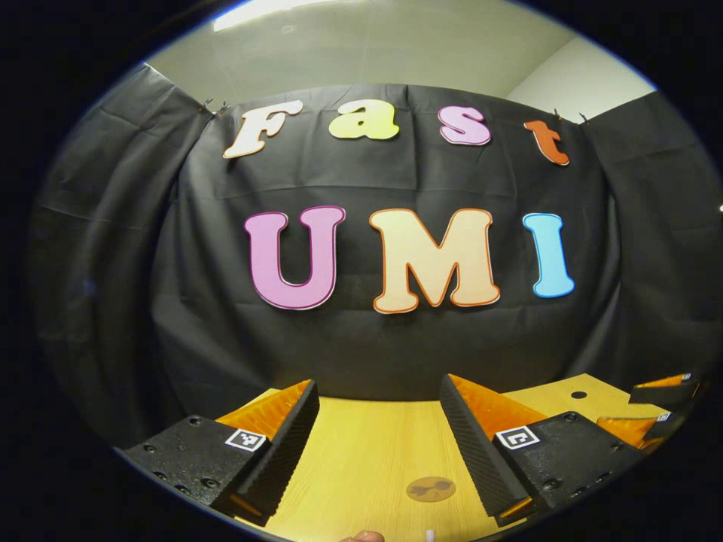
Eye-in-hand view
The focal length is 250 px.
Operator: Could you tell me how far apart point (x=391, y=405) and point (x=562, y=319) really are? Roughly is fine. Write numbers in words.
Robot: Five hundred thirty-one millimetres
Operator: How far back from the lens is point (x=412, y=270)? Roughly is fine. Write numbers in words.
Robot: Five hundred ten millimetres
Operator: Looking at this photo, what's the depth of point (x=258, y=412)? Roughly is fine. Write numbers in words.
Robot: Eighty-seven millimetres
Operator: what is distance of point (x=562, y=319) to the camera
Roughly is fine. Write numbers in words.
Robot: Four hundred sixty-six millimetres
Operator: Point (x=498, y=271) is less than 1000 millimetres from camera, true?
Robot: Yes
